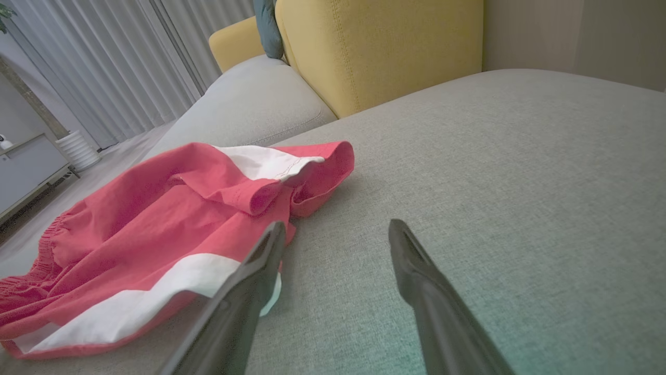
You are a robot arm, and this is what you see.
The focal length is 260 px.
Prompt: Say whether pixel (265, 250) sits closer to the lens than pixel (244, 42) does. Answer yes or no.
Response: yes

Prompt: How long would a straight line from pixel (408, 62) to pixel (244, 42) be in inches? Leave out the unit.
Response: 97.1

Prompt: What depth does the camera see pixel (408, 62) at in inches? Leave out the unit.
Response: 19.1

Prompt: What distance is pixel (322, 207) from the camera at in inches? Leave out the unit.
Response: 8.4

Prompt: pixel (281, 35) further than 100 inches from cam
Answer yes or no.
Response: no

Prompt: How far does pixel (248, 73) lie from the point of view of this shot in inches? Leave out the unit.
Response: 55.1

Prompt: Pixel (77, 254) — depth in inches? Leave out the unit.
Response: 8.7

